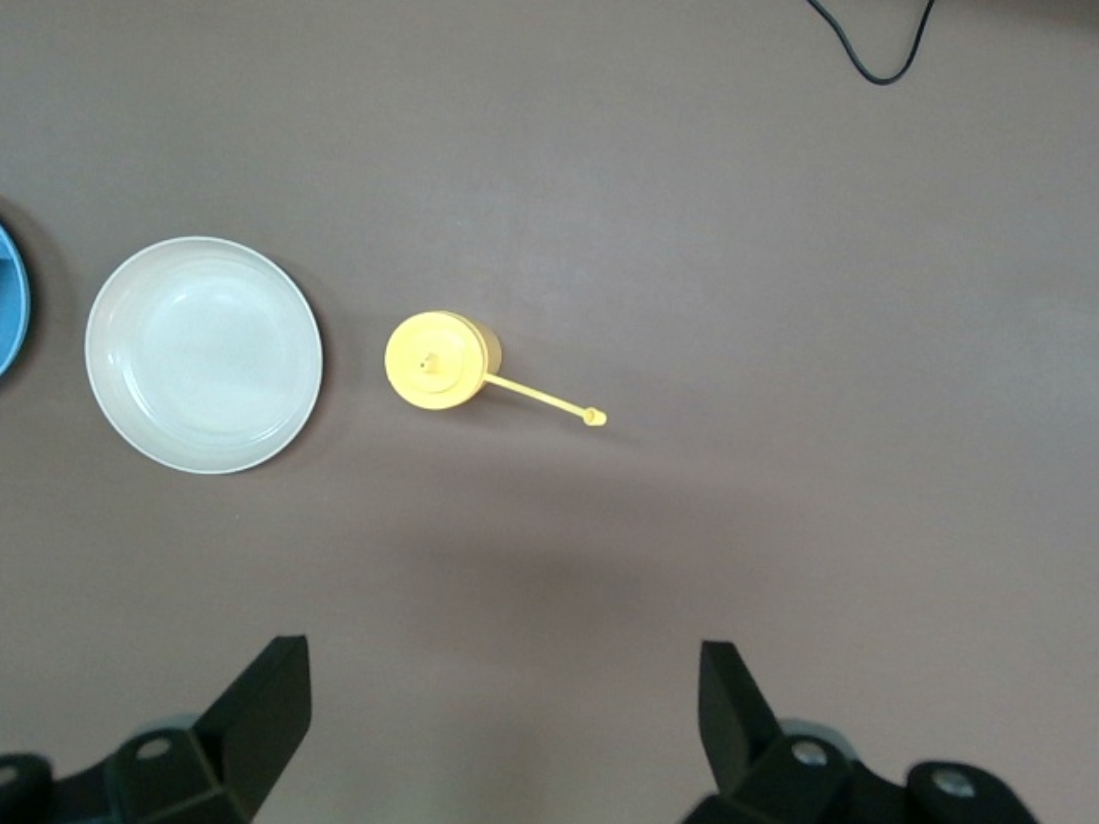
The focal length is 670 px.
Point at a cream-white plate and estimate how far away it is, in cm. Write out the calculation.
Position in the image: (203, 359)
Edge pixels: (86, 355), (321, 355)
Size in pixels = 321 - 86 = 235 px
True size ~ 19.6 cm
Distance from the camera = focal length * true size / size in pixels = 670 * 19.6 / 235 = 55.9 cm
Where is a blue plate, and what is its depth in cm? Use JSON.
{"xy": [12, 273], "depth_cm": 55.7}
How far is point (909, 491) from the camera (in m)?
0.596
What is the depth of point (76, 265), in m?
0.566
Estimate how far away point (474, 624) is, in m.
0.605
